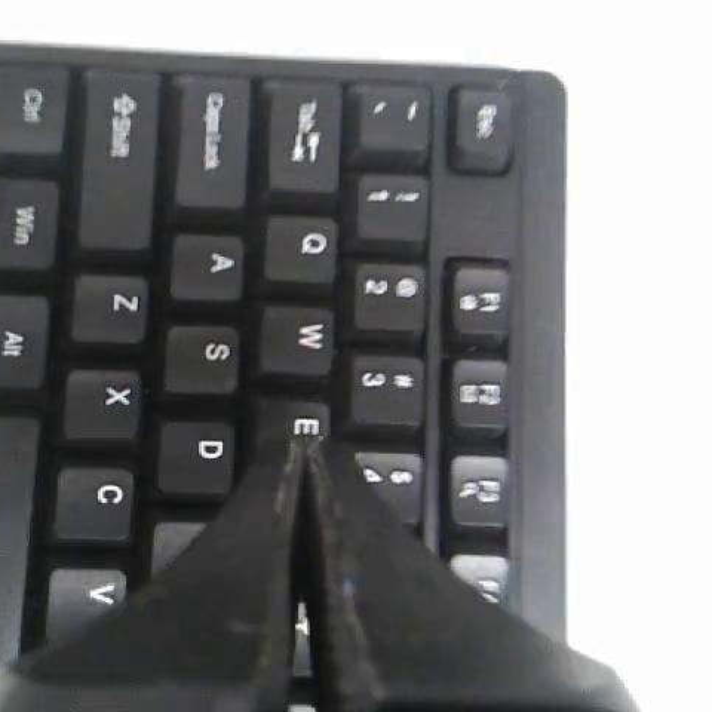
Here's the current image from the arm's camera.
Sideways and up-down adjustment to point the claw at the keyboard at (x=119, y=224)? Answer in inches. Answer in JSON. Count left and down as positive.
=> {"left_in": 1.4, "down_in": -1.6}
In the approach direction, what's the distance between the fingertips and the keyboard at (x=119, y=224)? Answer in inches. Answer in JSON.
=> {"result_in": 1.8}
